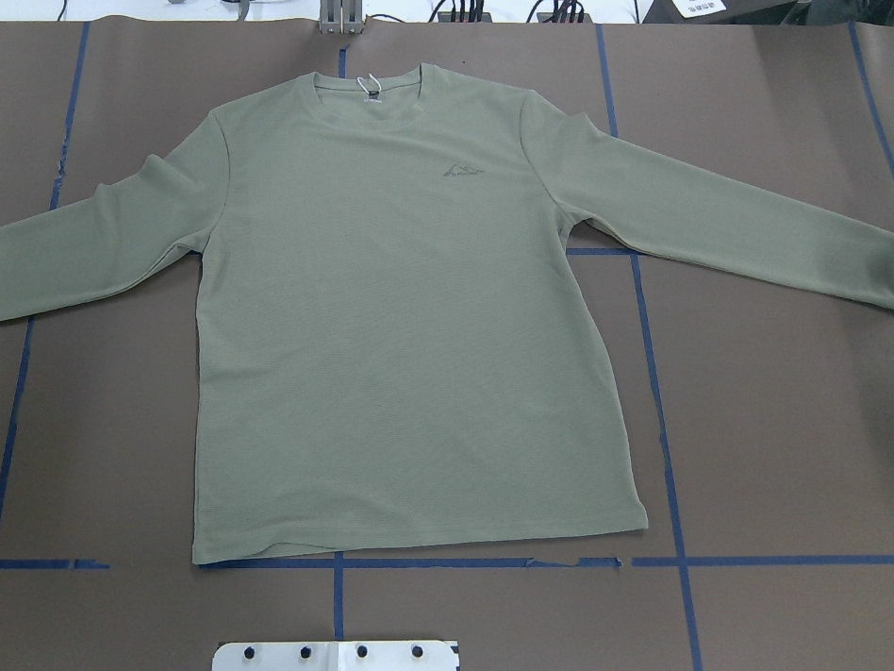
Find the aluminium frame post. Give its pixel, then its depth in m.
(339, 12), 0.987 m
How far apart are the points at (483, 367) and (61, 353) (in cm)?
54.0
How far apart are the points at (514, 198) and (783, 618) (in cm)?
60.1
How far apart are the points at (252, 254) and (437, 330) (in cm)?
27.0
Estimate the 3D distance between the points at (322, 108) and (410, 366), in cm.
41.5
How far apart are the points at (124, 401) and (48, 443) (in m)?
0.10
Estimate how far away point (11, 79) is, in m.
0.99
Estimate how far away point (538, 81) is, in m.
1.01
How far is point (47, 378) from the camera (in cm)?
82.8
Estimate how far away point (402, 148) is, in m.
0.96
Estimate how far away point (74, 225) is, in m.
0.90
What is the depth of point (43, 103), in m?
0.98
